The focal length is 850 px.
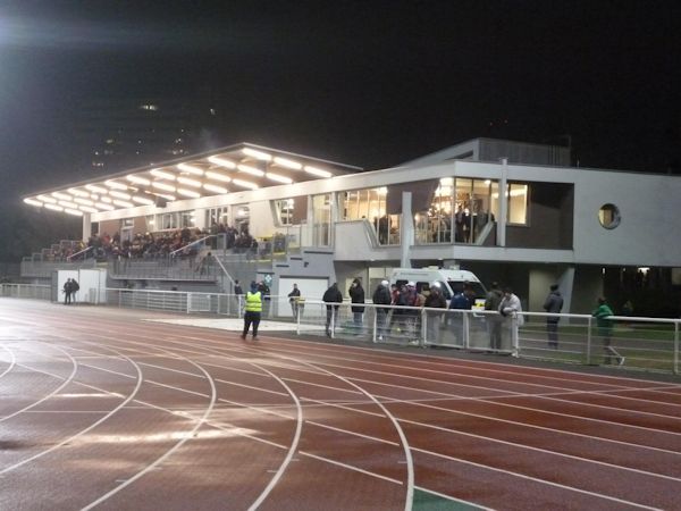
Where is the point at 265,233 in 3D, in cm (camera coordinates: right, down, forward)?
(-460, -135, 5197)

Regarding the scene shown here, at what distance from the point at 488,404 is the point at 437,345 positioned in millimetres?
9740

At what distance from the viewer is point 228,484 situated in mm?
7617

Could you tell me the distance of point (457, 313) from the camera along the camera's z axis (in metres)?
22.1

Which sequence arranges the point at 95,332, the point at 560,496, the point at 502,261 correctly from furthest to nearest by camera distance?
the point at 502,261
the point at 95,332
the point at 560,496

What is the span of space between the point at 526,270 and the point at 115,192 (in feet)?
119

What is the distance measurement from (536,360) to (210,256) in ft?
93.1

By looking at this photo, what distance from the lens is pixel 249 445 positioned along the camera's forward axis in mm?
9438

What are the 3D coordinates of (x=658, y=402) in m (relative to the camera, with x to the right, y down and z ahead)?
(5.13, 2.37, 13.72)

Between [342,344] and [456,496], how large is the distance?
1782cm

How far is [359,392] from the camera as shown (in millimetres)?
14297

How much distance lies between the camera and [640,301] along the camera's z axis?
41.9m

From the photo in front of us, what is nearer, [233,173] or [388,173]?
[388,173]

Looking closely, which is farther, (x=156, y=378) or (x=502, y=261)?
(x=502, y=261)

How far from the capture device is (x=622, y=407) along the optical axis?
13.1 meters

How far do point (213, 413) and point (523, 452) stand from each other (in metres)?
4.41

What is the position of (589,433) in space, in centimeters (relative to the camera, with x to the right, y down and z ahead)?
(313, 223, 1072)

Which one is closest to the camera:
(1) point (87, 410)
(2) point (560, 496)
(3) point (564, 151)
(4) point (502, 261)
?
(2) point (560, 496)

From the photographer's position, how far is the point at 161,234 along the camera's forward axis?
60.8 meters

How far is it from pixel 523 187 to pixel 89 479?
35.3 metres

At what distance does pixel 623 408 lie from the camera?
13.0 metres

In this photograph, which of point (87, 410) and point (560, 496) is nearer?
point (560, 496)

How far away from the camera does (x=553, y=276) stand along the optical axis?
42594mm
